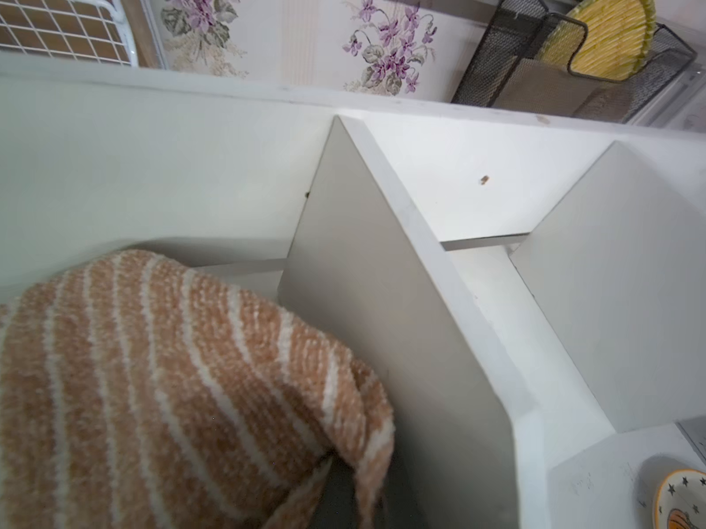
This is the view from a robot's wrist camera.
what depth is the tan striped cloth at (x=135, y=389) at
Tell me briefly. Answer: Maybe 8.6 centimeters.
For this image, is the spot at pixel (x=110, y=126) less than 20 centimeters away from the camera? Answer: Yes.
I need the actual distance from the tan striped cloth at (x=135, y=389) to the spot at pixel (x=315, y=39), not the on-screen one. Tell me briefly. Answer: Around 37.7 centimeters, point to point.
